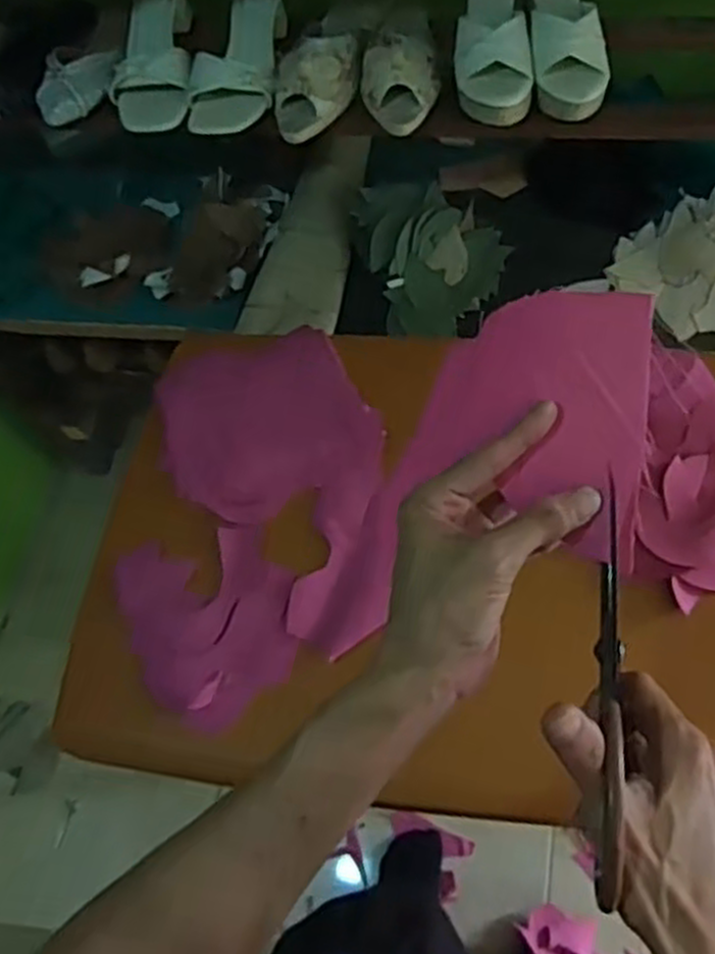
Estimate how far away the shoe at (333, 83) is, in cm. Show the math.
Opposite edges: (341, 6), (297, 145)
Physical size across the view ≈ 16.6 cm
Apparent size = √((341 − 297)² + (145 − 6)²) = 146 px
Focal length ≈ 810 px
Distance from the camera = focal length × physical size ÷ apparent size = 810 × 16.6 ÷ 146 = 92.1 cm
